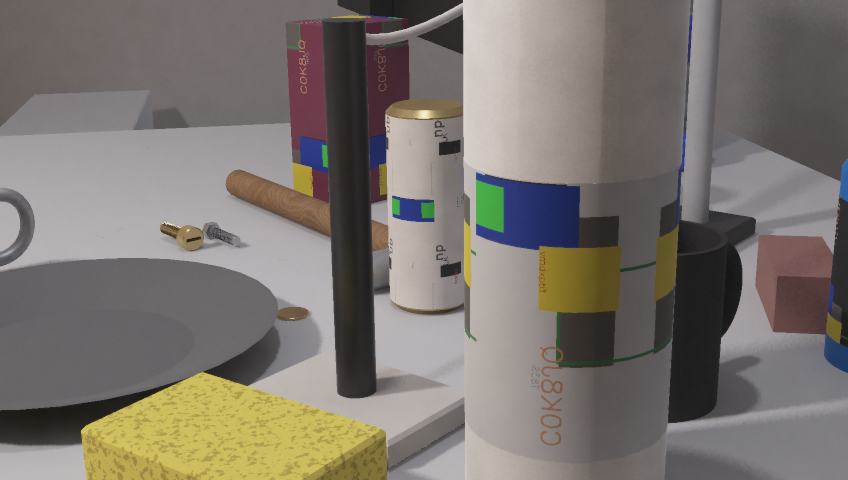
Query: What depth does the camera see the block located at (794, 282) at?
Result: It's about 26.2 inches away.
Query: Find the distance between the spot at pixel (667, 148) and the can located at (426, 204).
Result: Estimated: 11.3 inches.
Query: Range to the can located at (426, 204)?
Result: Around 27.1 inches.
